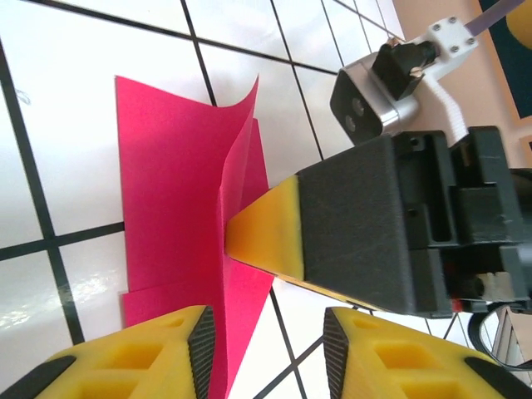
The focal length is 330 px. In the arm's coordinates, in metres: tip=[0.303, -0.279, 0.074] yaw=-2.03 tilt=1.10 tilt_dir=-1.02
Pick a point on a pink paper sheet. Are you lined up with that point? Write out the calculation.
Pink paper sheet: pixel (193, 160)
Spot straight below the gripper: (154, 326)
Error right in the image ≈ 0.010 m
Error up in the image ≈ 0.082 m
Image right, in the arm's axes = (cos(yaw), sin(yaw)) = (cos(-2.03), sin(-2.03)) = (-0.443, -0.896)
Image up, in the arm's axes = (-sin(yaw), cos(yaw)) = (0.896, -0.443)
Move = error right · image right + error up · image up = 0.010 · (-0.443, -0.896) + 0.082 · (0.896, -0.443) = (0.069, -0.045) m
New position = tip + move = (0.303, -0.279) + (0.069, -0.045) = (0.372, -0.324) m
Distance to move = √(0.069² + (-0.045)²) = 0.082 m
Lined up (within 0.02 m)? 0.082 ≥ 0.02, so no
